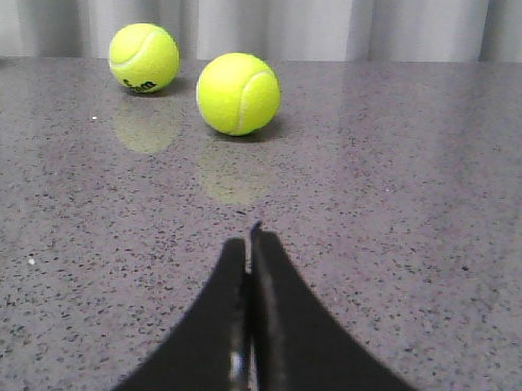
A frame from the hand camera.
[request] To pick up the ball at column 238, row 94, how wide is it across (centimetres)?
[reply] 6.6 cm.
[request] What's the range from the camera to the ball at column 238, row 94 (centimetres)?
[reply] 39.9 cm.
